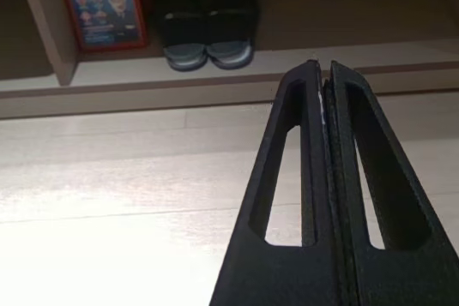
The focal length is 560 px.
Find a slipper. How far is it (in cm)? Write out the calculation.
Position in the image: (178, 10)
Opposite edges: (159, 34), (206, 21)
Size in pixels = sqrt((206 - 159)^2 + (34 - 21)^2) = 49 px
Actual size: about 9.8 cm
Depth = focal length * actual size / size in pixels = 560 * 9.8 / 49 = 112.0 cm
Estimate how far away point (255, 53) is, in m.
1.11
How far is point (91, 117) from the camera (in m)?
1.09
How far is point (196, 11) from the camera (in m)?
1.16
